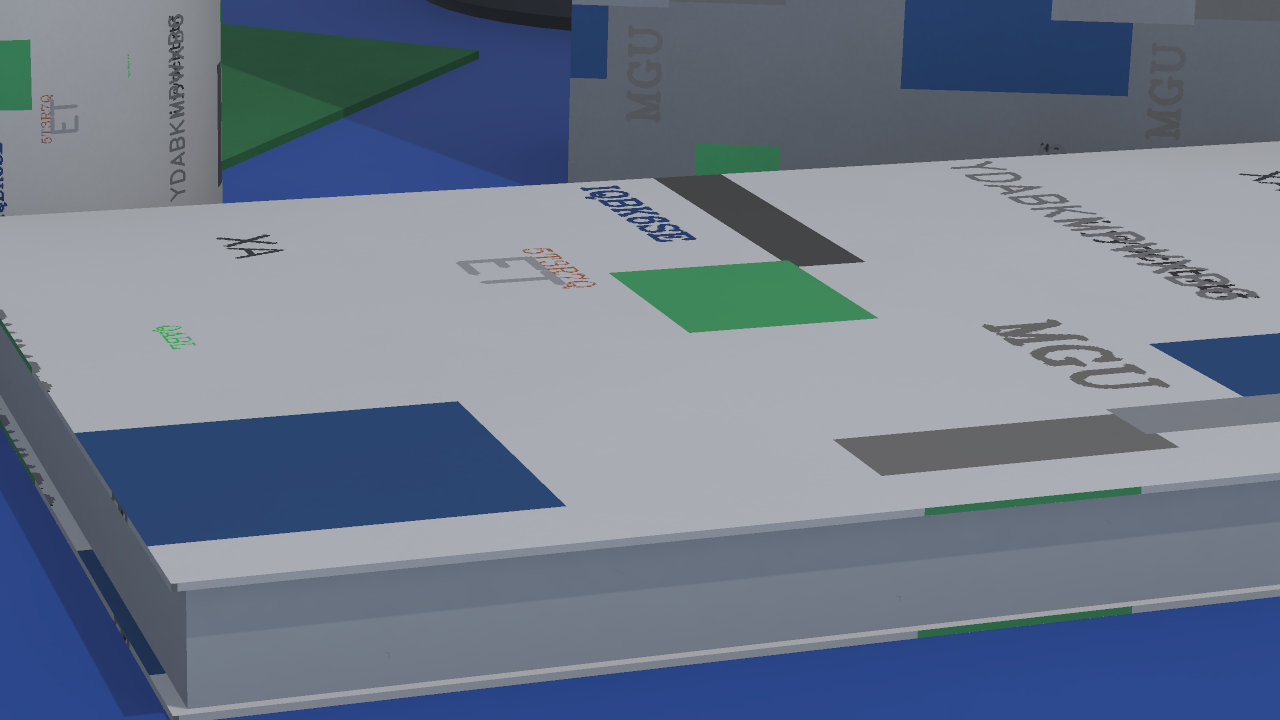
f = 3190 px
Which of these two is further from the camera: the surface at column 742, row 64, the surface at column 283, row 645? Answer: surface at column 742, row 64
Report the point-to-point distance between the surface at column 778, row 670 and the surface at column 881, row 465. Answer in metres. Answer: 0.035
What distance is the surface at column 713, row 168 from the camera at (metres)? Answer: 0.598
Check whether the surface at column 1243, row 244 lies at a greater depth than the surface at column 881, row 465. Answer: yes
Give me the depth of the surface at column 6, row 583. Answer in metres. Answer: 0.400
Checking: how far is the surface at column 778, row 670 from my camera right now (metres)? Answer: 0.380
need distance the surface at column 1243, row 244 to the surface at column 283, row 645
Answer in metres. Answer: 0.212
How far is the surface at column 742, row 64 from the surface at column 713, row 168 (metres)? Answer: 0.021
